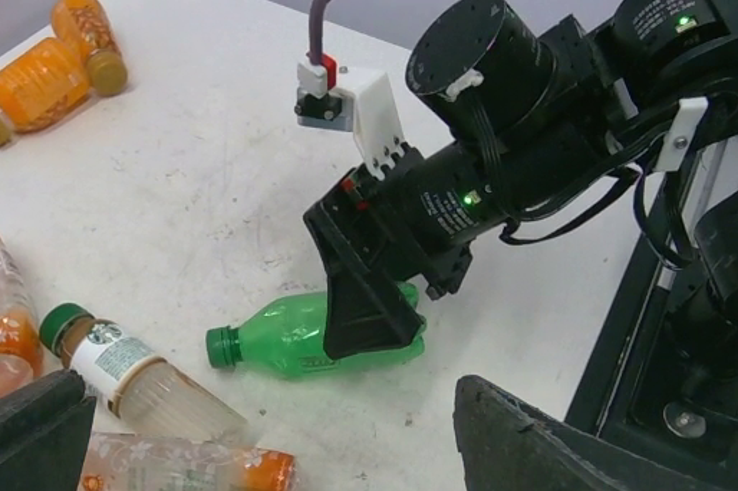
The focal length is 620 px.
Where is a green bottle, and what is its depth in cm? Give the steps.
Position in the image: (273, 342)
Opposite edges: (308, 293), (319, 374)
Apparent size = sqrt((319 - 308)^2 + (374 - 293)^2) = 82 px
Actual size ≈ 6.0 cm
Distance from the camera = focal length * actual size / apparent size = 620 * 6.0 / 82 = 45.4 cm
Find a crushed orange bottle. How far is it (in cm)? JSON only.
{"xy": [40, 85], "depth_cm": 60.6}
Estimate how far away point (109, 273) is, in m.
0.53
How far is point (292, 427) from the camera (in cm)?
45.6
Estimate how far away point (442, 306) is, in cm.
51.8
